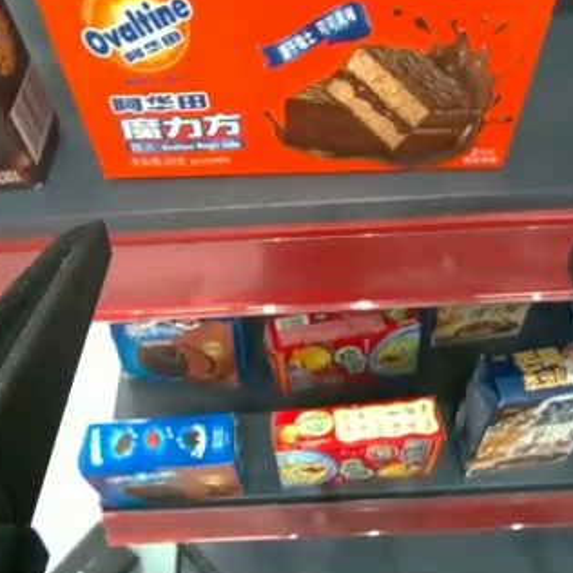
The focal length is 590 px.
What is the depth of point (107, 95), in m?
0.220
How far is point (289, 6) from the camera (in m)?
0.193
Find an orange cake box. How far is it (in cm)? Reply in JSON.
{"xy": [310, 58], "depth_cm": 20.9}
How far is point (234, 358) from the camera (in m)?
0.616
